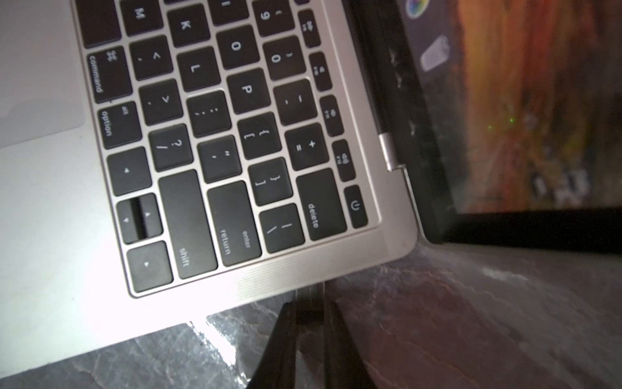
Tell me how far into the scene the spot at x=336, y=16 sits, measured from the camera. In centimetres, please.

Close to 9.1 centimetres.

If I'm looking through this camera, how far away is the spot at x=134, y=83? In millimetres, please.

It's 87 millimetres away.

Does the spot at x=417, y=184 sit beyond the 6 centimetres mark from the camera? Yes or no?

Yes.

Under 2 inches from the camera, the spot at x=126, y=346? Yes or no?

No.

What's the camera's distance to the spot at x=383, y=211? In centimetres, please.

Depth: 8.9 centimetres.

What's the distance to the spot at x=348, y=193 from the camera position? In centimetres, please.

The spot at x=348, y=193 sits about 8.9 centimetres away.

